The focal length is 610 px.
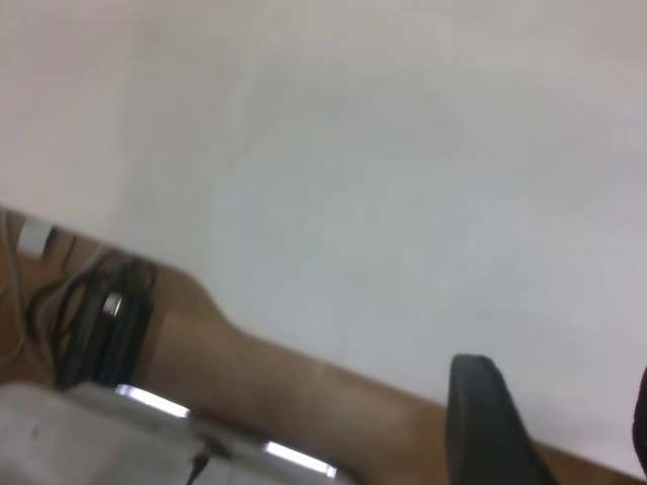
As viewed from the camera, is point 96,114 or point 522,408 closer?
point 522,408

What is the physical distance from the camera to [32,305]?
55.60 inches

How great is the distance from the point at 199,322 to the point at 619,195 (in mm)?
1112

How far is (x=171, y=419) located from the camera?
87.3 centimetres

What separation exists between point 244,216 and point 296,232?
1.55 inches

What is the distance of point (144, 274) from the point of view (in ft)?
4.687

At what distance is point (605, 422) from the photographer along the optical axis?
0.382 metres

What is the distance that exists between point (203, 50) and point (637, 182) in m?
0.317

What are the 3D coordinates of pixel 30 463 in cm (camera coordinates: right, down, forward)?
(-30.9, 23.3, 66.8)

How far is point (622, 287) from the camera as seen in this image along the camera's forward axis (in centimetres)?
39.7

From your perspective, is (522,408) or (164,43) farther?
(164,43)

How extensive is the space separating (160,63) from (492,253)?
0.279 meters

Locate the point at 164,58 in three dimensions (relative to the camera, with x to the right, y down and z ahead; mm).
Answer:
(-115, -142, 463)

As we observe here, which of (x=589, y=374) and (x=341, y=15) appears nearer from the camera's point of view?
(x=589, y=374)

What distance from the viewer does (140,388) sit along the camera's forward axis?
138.2 cm

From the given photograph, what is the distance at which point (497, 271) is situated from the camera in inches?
16.03

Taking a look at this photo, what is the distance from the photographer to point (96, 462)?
0.705 meters

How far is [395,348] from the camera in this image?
40.4 centimetres

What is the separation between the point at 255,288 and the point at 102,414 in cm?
46.7

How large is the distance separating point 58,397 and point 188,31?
52.2 cm

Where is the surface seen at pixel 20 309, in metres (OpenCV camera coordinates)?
(-0.675, 0.141, 1.410)
